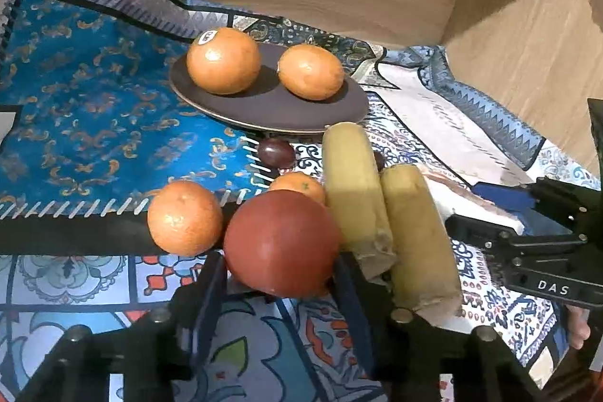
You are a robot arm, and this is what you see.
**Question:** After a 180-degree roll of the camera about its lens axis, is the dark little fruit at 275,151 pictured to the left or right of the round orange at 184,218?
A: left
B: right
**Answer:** A

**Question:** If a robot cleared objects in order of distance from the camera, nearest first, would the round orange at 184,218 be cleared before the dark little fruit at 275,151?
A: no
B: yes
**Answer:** B

